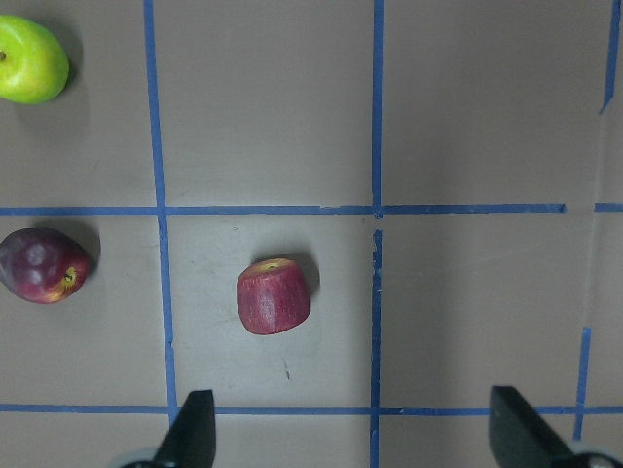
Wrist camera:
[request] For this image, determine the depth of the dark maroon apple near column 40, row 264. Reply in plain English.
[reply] It's roughly 45.1 cm from the lens.
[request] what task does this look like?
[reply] Probably picking or sorting fruit
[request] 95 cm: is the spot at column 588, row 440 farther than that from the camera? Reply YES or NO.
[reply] NO
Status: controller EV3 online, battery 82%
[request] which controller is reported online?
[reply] The controller online is EV3.
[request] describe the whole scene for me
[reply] A pale surface is marked into a grid with blue tape, with some gaps in the lines on the right. A green apple, a dark purple-red apple and a smaller red apple-like fruit sit in separate cells on the left and middle. Two dark gripper fingers show at the bottom edge.
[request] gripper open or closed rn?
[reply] Open, fingers apart
